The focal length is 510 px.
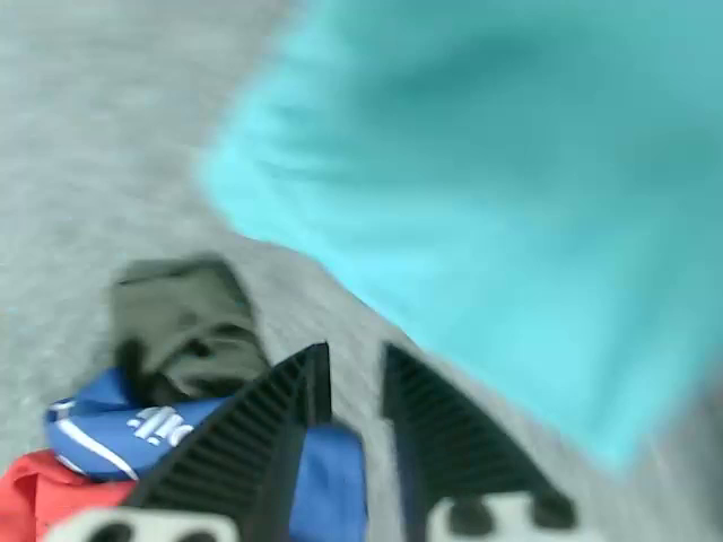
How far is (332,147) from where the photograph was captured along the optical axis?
0.738ft

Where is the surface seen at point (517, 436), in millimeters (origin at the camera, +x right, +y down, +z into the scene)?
(69, 72, 224)

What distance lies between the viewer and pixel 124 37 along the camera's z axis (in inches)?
9.58

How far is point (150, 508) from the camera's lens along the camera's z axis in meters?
0.08

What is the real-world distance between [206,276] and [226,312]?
20 millimetres

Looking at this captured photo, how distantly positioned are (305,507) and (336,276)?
106 millimetres

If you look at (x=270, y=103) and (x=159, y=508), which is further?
(x=270, y=103)

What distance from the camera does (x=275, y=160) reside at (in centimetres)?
23.4

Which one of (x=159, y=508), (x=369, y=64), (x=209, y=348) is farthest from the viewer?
(x=209, y=348)

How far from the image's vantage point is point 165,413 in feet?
0.79

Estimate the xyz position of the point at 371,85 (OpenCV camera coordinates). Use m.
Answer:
(0.005, -0.078, 0.214)

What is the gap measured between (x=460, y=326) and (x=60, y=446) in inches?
7.74

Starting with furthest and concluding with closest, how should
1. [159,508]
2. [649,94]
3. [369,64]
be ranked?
[369,64] > [649,94] > [159,508]

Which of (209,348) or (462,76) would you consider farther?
(209,348)

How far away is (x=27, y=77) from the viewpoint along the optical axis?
265 millimetres

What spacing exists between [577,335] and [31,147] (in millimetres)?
289

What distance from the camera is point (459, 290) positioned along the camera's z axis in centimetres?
22.1

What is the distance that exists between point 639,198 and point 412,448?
0.499 feet

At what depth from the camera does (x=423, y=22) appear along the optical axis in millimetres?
202

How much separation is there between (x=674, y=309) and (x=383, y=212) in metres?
0.12

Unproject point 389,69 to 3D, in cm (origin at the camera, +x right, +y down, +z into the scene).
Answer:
(1.2, -8.3, 21.0)

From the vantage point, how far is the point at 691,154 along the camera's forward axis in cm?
18.6

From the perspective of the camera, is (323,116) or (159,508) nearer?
(159,508)
